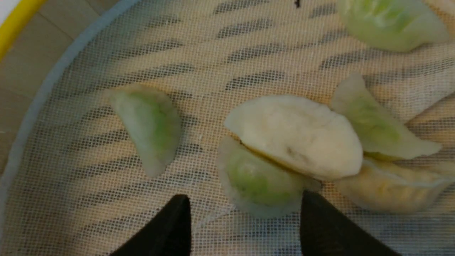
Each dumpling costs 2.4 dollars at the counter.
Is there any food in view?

Yes, there is.

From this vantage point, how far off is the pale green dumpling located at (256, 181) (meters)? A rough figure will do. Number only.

0.13

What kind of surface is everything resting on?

Everything rests on a light mesh-like surface with rows of dark slots showing through.

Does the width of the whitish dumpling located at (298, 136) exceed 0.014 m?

yes

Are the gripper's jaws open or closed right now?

The gripper is open, with a gap between its two dark fingers.

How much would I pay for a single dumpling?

A single dumpling costs 2.4 dollars.

